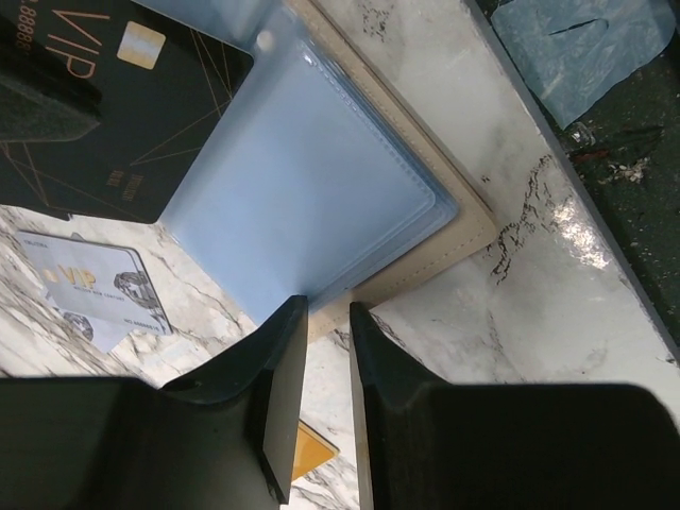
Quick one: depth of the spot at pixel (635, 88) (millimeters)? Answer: 103 mm
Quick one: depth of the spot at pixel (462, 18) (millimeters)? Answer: 95 mm
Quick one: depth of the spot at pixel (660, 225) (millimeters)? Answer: 118 mm
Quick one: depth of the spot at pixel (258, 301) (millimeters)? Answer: 171 mm
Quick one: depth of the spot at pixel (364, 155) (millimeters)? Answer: 117 mm
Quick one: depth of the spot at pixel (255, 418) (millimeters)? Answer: 75 mm
